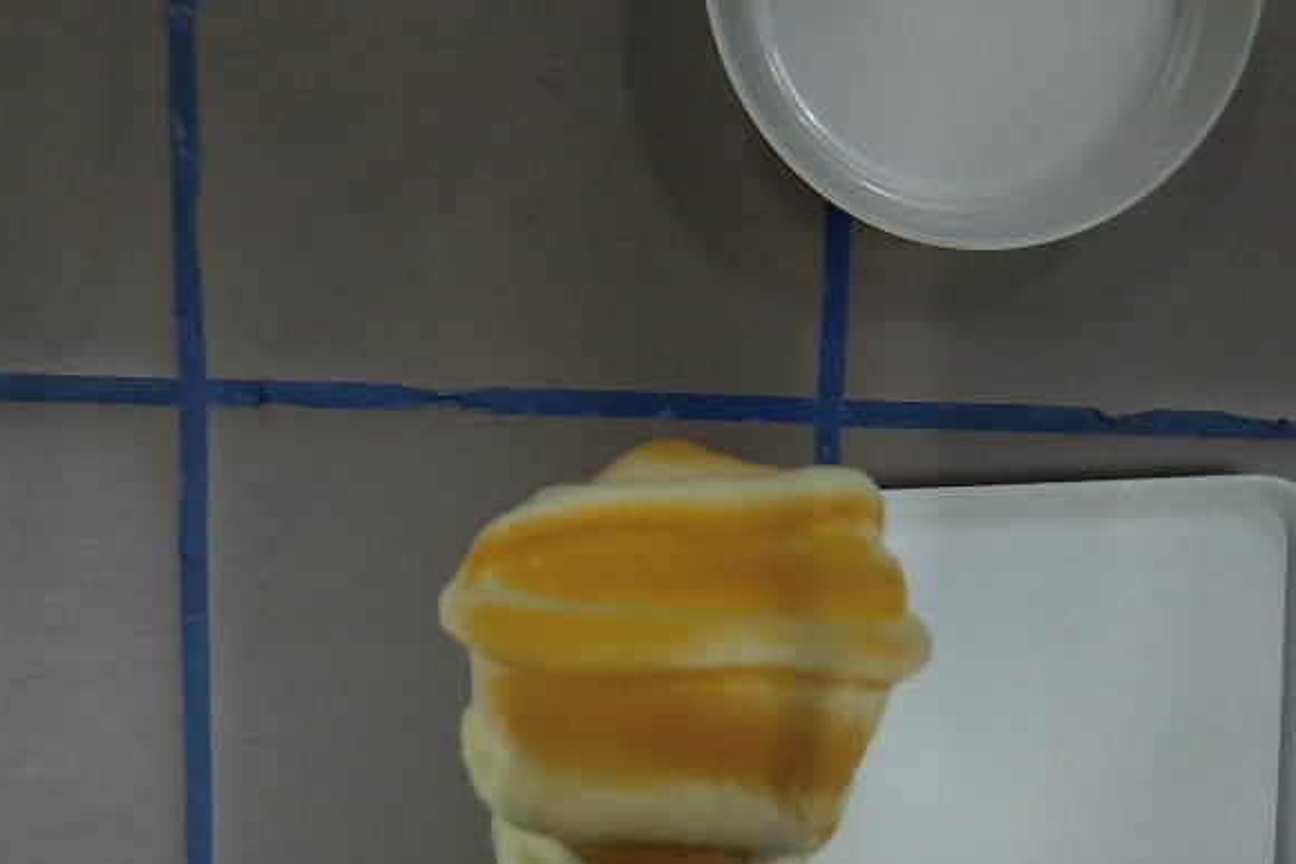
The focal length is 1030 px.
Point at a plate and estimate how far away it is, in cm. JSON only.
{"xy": [966, 123], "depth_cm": 37.8}
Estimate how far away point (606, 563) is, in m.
0.156
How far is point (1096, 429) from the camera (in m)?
0.398
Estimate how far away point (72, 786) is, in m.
0.396
